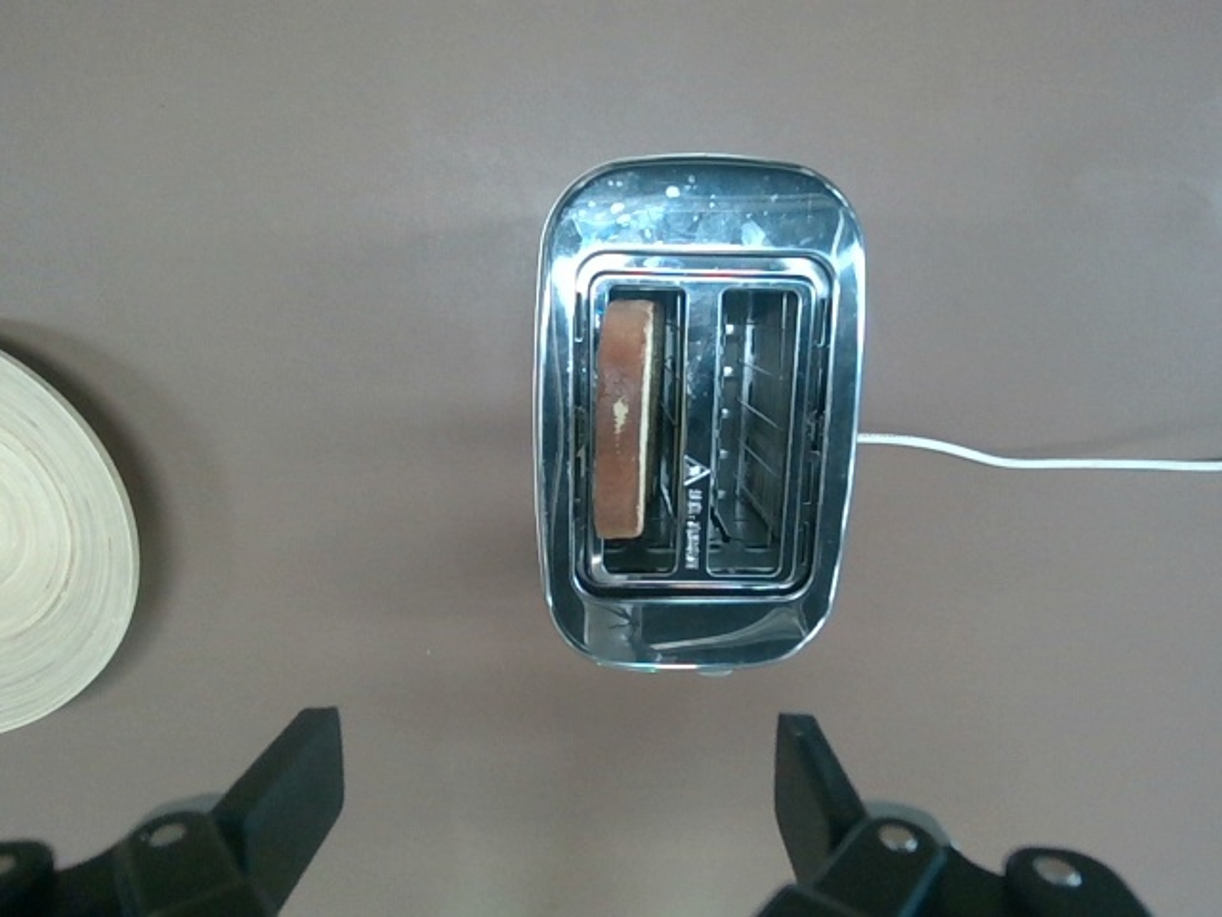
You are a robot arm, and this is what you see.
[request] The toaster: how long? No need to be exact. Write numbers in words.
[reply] two hundred forty-nine millimetres
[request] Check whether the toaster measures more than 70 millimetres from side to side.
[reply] yes
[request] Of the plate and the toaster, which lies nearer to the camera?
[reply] the toaster
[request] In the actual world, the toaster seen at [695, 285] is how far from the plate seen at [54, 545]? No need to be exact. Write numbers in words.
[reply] five hundred five millimetres
